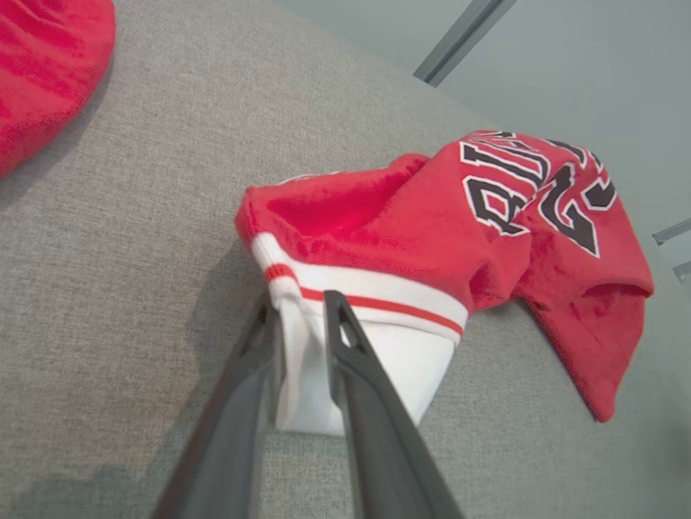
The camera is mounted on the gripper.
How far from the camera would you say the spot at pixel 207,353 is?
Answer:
0.141 meters
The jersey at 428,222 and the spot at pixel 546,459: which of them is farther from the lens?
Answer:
the spot at pixel 546,459
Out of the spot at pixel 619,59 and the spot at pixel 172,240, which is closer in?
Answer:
the spot at pixel 172,240
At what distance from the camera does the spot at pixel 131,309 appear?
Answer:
0.132 meters
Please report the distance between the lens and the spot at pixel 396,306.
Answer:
0.136 meters
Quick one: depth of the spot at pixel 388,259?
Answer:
0.137 meters
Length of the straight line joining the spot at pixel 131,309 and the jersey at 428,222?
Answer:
0.123 meters
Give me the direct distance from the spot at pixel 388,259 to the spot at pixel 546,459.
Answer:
0.189 meters
